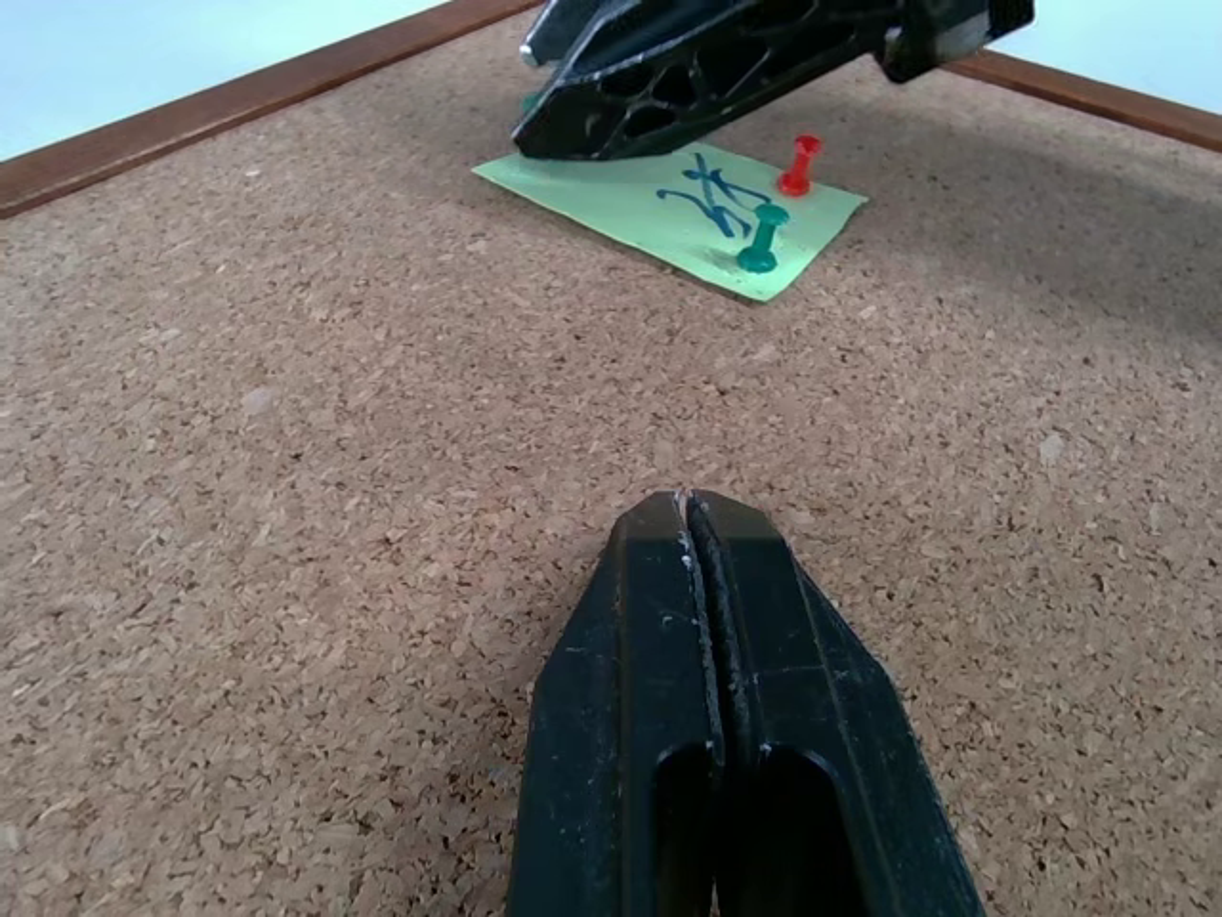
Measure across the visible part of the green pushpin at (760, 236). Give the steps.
True size ≈ 1.3 cm
Edge pixels: (755, 273), (766, 205)
Size in the image = √((766 − 755)² + (273 − 205)²) = 69 px
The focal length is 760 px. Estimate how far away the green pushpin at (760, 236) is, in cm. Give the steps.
Depth = focal length × true size ÷ size in the image = 760 × 1.3 ÷ 69 = 14.3 cm
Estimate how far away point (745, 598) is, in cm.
7.2
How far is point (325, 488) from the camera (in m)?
0.109
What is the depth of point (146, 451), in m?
0.112
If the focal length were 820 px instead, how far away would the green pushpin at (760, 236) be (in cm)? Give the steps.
Depth = focal length × true size ÷ size in the image = 820 × 1.3 ÷ 69 = 15.4 cm
